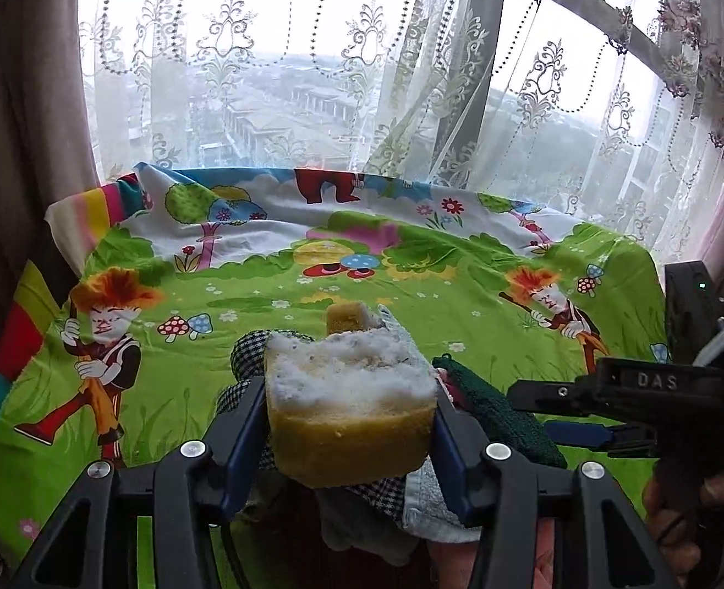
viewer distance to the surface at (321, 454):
0.091 m
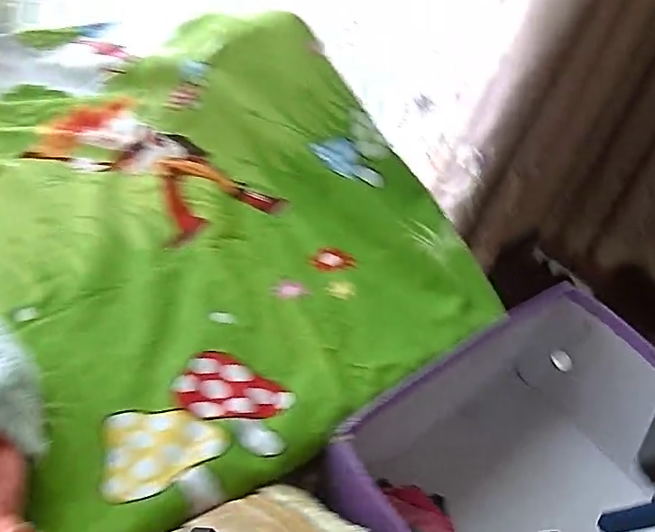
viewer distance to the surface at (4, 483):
0.175 m
